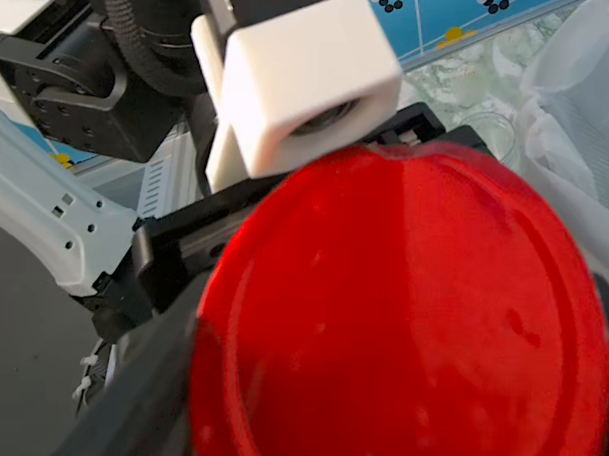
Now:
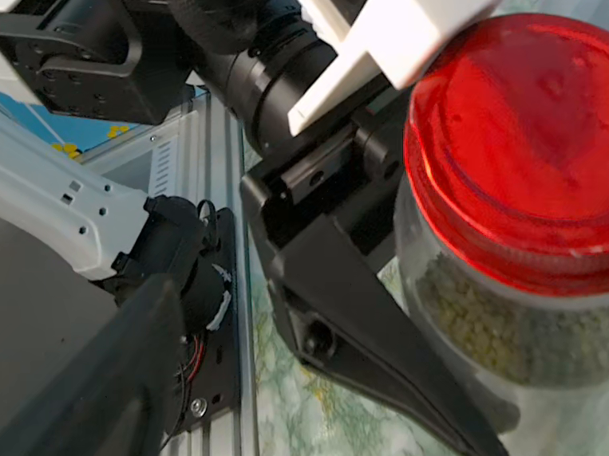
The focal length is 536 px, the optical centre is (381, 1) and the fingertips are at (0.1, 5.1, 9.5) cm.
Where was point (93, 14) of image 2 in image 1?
[92, 48]
